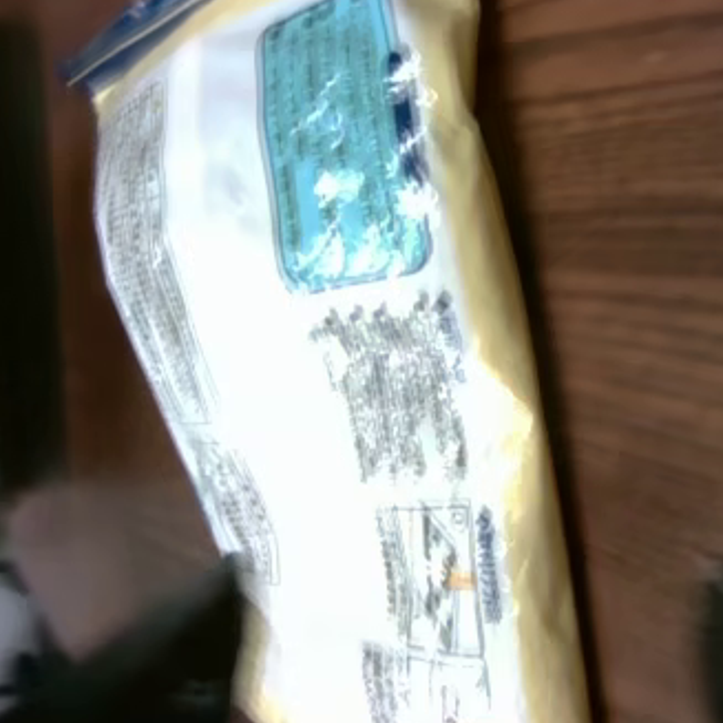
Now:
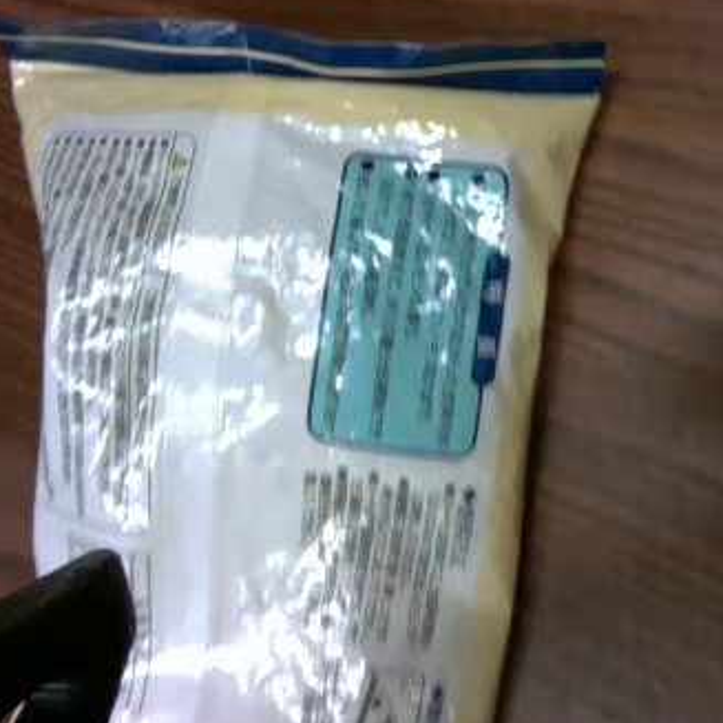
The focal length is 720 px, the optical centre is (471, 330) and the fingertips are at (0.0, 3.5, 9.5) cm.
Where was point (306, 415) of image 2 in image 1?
[282, 273]
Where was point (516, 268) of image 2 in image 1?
[414, 58]
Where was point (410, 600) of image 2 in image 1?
[433, 430]
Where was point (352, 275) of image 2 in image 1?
[282, 132]
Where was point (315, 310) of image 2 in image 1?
[259, 173]
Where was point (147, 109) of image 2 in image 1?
[143, 75]
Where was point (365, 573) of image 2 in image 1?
[386, 413]
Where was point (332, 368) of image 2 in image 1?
[289, 223]
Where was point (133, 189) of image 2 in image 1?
[135, 142]
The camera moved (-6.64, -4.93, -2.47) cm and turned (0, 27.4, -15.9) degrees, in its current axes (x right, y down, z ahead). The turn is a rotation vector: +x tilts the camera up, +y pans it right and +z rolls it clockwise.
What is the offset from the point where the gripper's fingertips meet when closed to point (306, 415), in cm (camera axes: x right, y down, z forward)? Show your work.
In image 1: (282, 273)
Lens distortion: small
Corrected for the turn = (282, 273) rotated by (0, -27.4, 15.9) degrees = (-140, 135)
Shift in x = -140 - 306 = -446 px
Pixels from centre = -140 - 471 = -611 px
Depth = (focal length * move right - pixels from centre * move ahead) / shift = (720 * (-6.64) - (-611) * (-2.47)) / (-446) = (-4780.8 - 1509.17) / (-446) = -6289.97 / (-446) = 14.1 cm
Right of the camera = (x - centre x) * depth / focal length = (306 - 471) * 14.1 / 720 = -3.2 cm
Down from the camera = (y - centre y) * depth / focal length = (415 - 330) * 14.1 / 720 = 1.7 cm
From the fingertips = (right, down, depth) - fingertips = (-3.2, 1.7, 14.1) - (0.0, 3.5, 9.5) = (-3.2, -1.8, 4.6) cm
Is that point where the fingertips would close? no
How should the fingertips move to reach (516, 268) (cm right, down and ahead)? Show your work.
In image 1: (414, 58)
Lens distortion: small
Corrected for the turn = (414, 58) rotated by (0, -27.4, 15.9) degrees = (125, -39)
Shift in x = 125 - 516 = -391 px
Pixels from centre = 125 - 471 = -346 px
Depth = (focal length * move right - pixels from centre * move ahead) / shift = (720 * (-6.64) - (-346) * (-2.47)) / (-391) = (-4780.8 - 854.62) / (-391) = -5635.42 / (-391) = 14.4 cm
Right of the camera = (x - centre x) * depth / focal length = (516 - 471) * 14.4 / 720 = 0.9 cm
Down from the camera = (y - centre y) * depth / focal length = (268 - 330) * 14.4 / 720 = -1.2 cm
From the fingertips = (right, down, depth) - fingertips = (0.9, -1.2, 14.4) - (0.0, 3.5, 9.5) = (0.9, -4.7, 4.9) cm
Is that point where the fingertips would close? no
